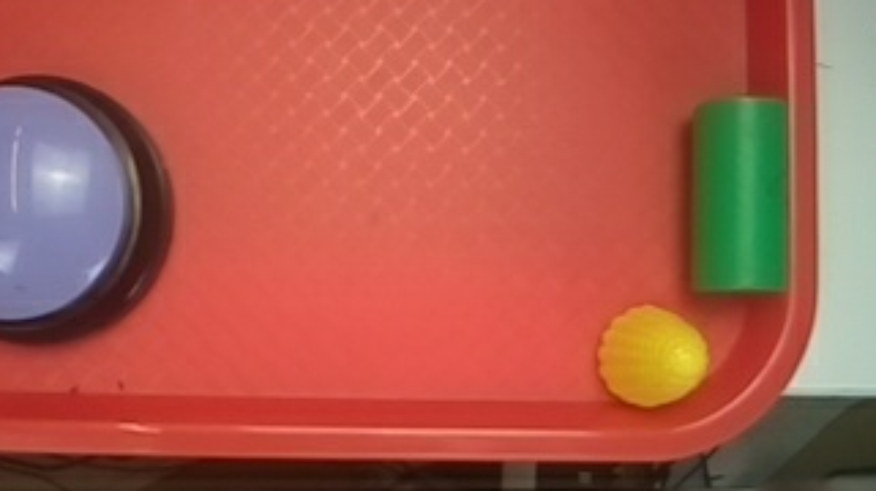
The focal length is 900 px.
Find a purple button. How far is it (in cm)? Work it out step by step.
Pixel: (20, 203)
Endpoints: (9, 86), (36, 333)
Apparent span = √((36 − 9)² + (333 − 86)²) = 248 px
Actual span ≈ 7.5 cm
Depth = focal length × actual span / apparent span = 900 × 7.5 / 248 = 27.2 cm
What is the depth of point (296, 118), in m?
0.306
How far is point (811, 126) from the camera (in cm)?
30.1
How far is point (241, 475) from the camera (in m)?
0.304
